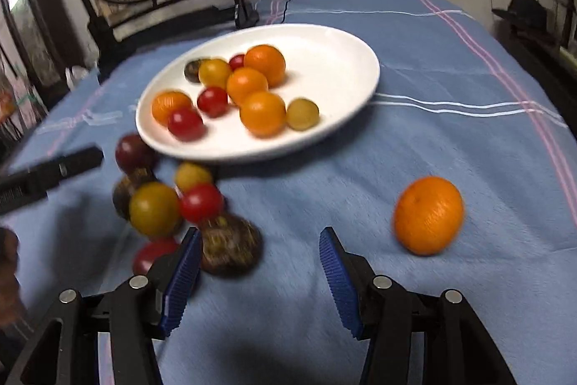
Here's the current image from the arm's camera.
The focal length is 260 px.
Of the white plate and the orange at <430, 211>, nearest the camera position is the orange.
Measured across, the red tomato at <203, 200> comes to 31 mm.
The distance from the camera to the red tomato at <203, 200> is 163 mm.
